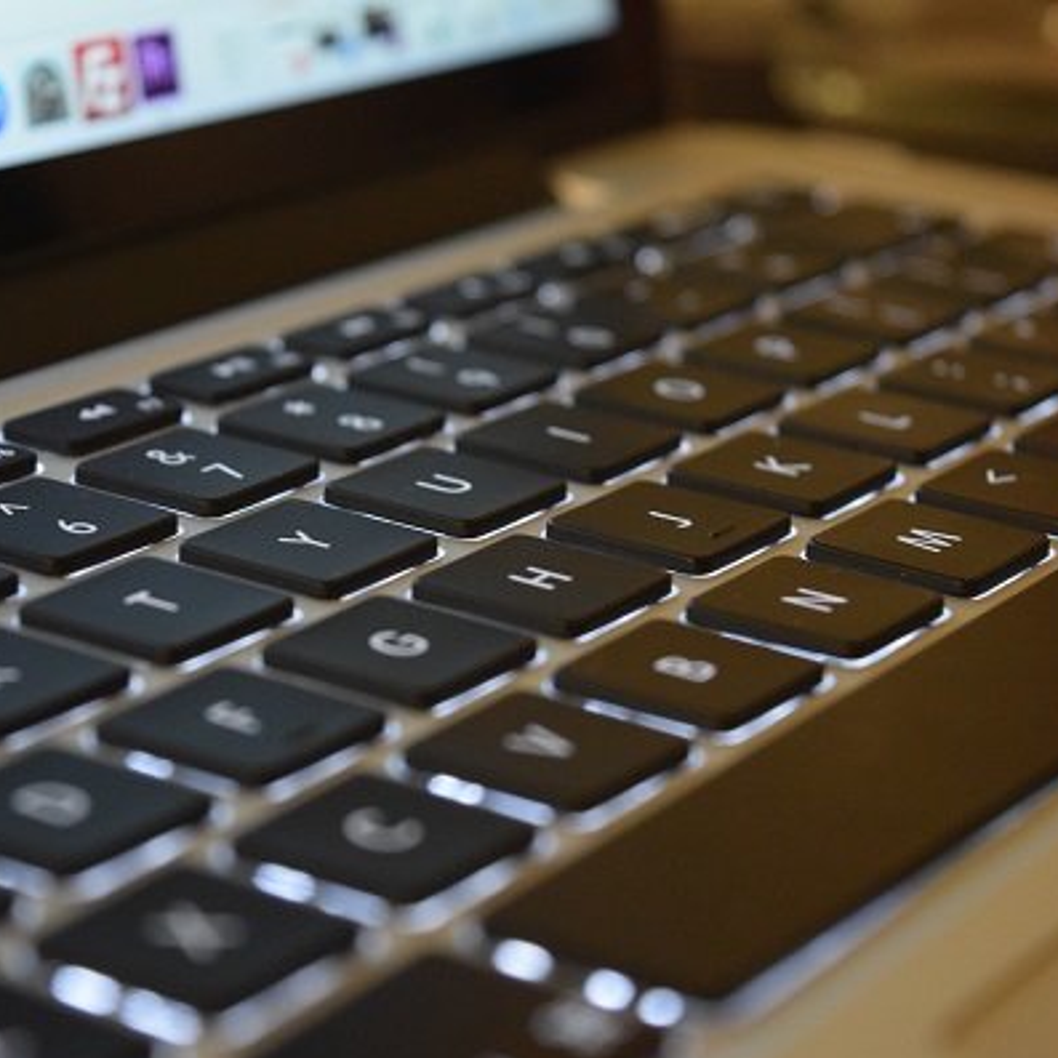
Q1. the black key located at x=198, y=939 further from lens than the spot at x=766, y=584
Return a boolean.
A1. false

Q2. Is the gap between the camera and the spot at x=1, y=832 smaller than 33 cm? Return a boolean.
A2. true

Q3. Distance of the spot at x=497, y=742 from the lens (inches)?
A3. approximately 10 in

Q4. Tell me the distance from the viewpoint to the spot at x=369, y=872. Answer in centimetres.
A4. approximately 24 cm

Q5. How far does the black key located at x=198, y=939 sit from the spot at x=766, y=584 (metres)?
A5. approximately 0.08 m

